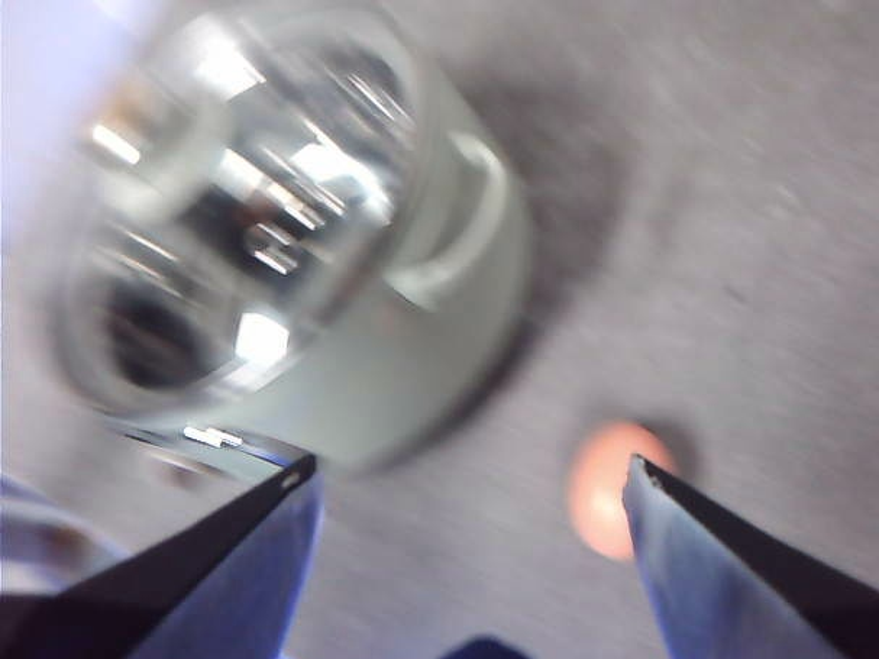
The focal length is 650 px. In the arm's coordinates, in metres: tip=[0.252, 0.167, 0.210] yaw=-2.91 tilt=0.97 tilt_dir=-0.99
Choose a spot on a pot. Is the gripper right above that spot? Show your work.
Pot: pixel (290, 246)
Spot straight below the gripper: (669, 605)
Offset right in the picture ≈ -0.195 m
Offset up in the picture ≈ 0.214 m
Picture right, in the arm's axes = (cos(yaw), sin(yaw)) = (cos(-2.91), sin(-2.91)) = (-0.973, -0.230)
Picture up, in the arm's axes = (-sin(yaw), cos(yaw)) = (0.230, -0.973)
Move = offset right × picture right + offset up × picture up = -0.195 × (-0.973, -0.230) + 0.214 × (0.230, -0.973) = (0.239, -0.163) m
Target = tip + move = (0.252, 0.167) + (0.239, -0.163) = (0.491, 0.004) m
Length of the move = √(0.239² + (-0.163)²) = 0.289 m
Lined up (within 0.02 m)? 0.289 ≥ 0.02, so no
